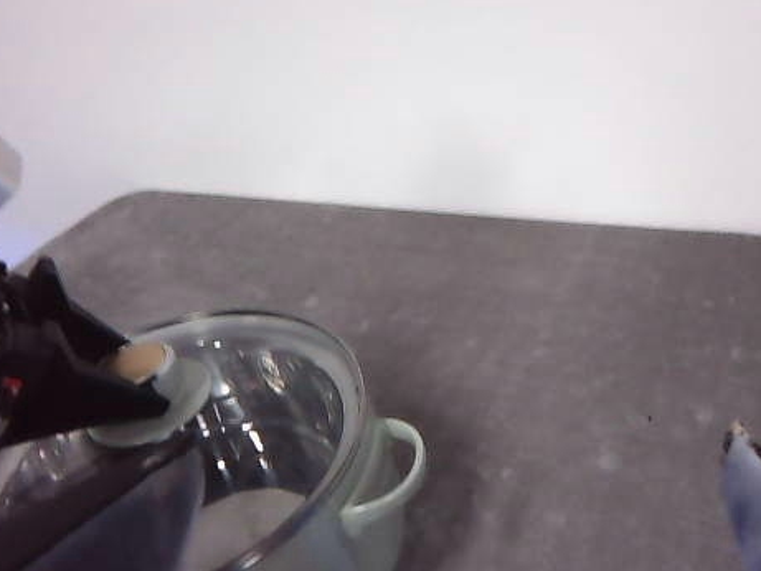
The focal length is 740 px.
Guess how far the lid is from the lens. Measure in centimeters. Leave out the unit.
54.9
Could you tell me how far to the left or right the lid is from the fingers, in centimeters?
13.7 left
